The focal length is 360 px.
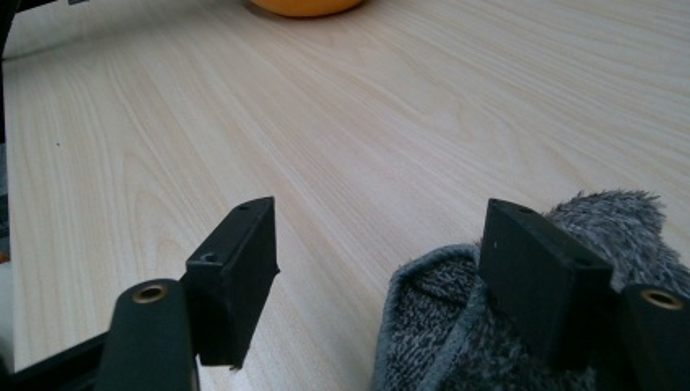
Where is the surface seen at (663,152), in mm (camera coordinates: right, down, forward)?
(157, -21, 174)

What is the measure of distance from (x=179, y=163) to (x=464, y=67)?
0.638 feet

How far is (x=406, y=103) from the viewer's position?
22.2cm

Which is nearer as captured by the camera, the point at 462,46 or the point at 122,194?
the point at 122,194

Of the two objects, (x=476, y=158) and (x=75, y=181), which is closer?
(x=476, y=158)

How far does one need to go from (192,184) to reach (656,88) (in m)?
0.27

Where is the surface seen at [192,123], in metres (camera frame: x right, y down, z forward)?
(-0.101, -0.048, 0.235)

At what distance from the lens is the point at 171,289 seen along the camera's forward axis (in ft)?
0.22

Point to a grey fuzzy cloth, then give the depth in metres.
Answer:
(454,342), 0.120 metres

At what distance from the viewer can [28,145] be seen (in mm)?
241

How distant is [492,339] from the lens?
118 mm

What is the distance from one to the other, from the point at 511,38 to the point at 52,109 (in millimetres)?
348

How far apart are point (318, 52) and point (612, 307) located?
0.26 metres

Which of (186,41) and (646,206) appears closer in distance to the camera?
(646,206)

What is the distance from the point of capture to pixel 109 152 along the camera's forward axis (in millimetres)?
226

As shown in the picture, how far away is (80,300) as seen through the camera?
0.522 feet

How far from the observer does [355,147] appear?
0.20 meters

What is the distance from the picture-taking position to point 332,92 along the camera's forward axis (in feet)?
0.79
